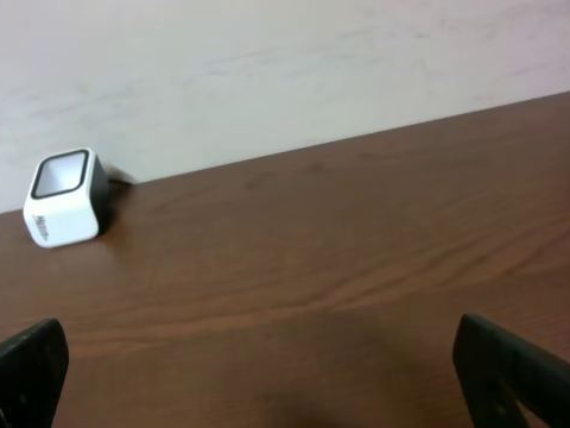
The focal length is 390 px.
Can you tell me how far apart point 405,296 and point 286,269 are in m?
0.11

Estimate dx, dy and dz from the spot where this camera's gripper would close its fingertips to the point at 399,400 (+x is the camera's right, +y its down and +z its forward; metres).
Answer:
(0.081, 0.086, 0.160)

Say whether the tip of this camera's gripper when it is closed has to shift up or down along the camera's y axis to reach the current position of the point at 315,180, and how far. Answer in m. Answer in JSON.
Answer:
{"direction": "up", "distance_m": 0.080}

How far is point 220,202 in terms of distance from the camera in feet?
1.68

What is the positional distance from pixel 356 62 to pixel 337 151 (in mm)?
130

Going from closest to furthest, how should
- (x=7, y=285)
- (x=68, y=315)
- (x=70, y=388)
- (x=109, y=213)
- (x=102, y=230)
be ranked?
(x=70, y=388) < (x=68, y=315) < (x=7, y=285) < (x=102, y=230) < (x=109, y=213)

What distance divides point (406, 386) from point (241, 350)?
123 mm

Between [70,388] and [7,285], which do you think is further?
[7,285]

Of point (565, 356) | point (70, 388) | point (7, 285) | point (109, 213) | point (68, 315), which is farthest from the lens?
point (109, 213)

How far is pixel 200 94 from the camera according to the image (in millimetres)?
553

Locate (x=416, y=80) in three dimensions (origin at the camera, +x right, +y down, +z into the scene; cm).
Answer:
(19.6, -20.1, 59.2)

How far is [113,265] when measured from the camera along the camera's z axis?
0.43m

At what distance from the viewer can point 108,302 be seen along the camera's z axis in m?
0.37

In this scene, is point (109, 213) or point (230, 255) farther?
point (109, 213)

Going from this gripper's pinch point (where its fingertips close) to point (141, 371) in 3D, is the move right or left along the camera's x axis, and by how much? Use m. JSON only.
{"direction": "left", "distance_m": 0.107}

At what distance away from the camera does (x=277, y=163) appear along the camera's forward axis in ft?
1.93

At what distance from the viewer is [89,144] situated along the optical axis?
1.852 ft

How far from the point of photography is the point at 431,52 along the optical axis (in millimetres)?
575

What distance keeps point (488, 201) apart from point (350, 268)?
0.576ft

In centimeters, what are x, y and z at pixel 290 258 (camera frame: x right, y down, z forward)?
(0.5, 4.5, 39.1)

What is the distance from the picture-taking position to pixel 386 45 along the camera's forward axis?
0.56m

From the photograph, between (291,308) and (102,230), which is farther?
(102,230)

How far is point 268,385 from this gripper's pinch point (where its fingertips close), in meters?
0.20

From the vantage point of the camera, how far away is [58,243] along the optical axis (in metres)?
0.47

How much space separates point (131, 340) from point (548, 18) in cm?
68.9

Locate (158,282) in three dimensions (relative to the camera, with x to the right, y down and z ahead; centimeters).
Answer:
(-13.1, 7.1, 39.0)

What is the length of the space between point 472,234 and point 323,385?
214mm
